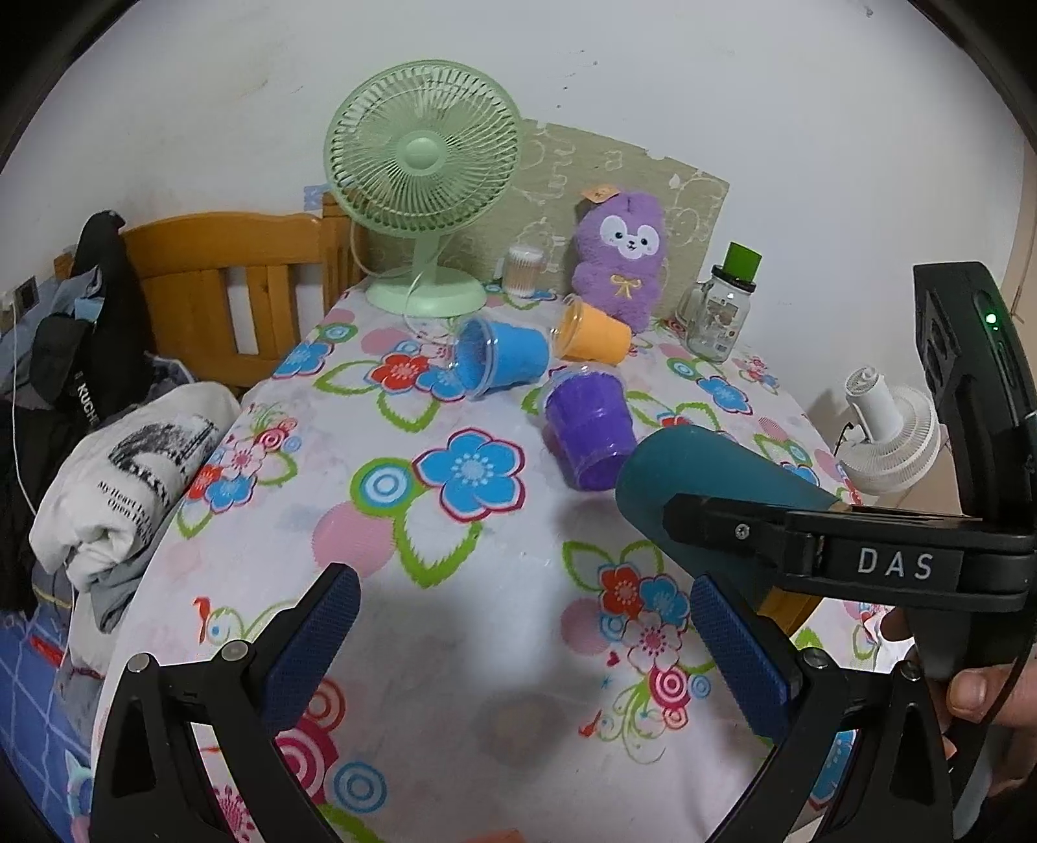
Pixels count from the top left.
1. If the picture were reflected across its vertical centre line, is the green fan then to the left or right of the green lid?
right
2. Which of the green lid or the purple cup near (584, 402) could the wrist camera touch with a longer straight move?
the green lid
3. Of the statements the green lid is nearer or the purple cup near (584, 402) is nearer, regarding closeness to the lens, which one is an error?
the green lid is nearer
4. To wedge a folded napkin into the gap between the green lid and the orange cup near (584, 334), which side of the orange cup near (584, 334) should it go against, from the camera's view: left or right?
right
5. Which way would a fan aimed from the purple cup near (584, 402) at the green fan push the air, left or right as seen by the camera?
left
